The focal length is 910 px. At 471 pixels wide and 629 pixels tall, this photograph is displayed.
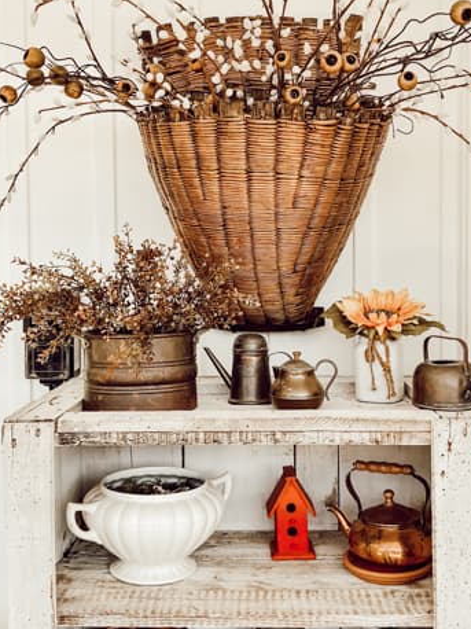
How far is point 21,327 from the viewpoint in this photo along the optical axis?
1.77 meters

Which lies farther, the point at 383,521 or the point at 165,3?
the point at 165,3

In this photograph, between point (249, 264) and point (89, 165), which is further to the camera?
point (89, 165)

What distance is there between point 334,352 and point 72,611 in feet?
2.28

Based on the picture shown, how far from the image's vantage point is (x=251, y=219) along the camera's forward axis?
1.41 meters

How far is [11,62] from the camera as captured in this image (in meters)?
1.76

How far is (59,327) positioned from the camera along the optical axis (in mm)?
1391

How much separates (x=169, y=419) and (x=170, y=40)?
0.57 m

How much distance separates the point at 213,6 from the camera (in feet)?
5.68

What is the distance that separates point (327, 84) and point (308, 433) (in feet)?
1.73

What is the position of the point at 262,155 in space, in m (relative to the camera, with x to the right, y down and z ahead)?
(0.04, -0.24, 1.37)

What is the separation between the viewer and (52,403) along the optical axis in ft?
4.78

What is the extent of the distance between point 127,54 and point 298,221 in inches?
22.5

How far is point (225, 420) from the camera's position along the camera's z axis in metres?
1.35

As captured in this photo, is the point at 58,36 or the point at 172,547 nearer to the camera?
the point at 172,547

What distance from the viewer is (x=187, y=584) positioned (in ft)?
4.72

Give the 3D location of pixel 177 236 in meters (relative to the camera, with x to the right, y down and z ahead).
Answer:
(-0.10, -0.13, 1.53)

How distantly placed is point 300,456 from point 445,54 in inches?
32.2

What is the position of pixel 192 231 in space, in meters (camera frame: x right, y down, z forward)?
(-0.07, -0.13, 1.46)

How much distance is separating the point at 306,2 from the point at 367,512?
945 mm

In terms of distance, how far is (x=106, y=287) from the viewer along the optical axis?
1.36 meters
